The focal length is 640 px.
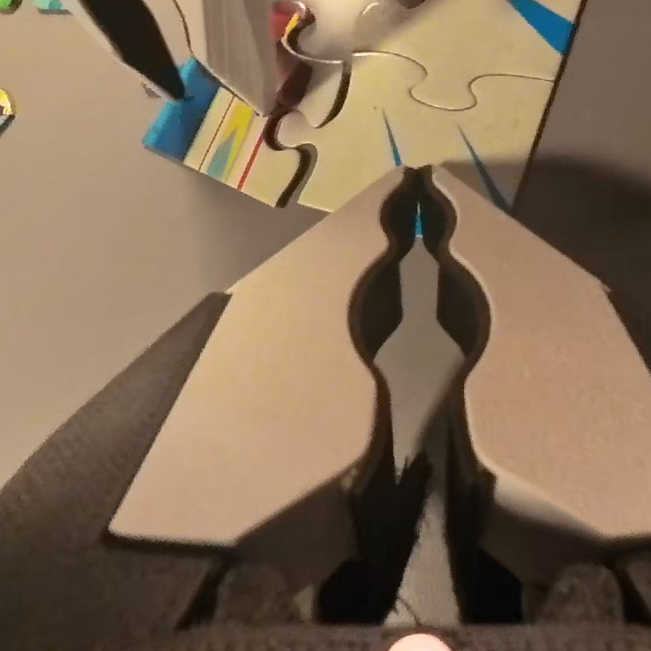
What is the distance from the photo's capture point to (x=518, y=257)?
0.099 m

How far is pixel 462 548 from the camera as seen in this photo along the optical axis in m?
0.137

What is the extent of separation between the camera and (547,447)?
2.85 inches

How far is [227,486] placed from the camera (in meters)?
0.074

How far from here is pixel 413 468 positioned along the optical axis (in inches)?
5.73

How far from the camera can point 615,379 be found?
0.257 feet

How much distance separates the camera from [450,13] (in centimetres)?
15.6
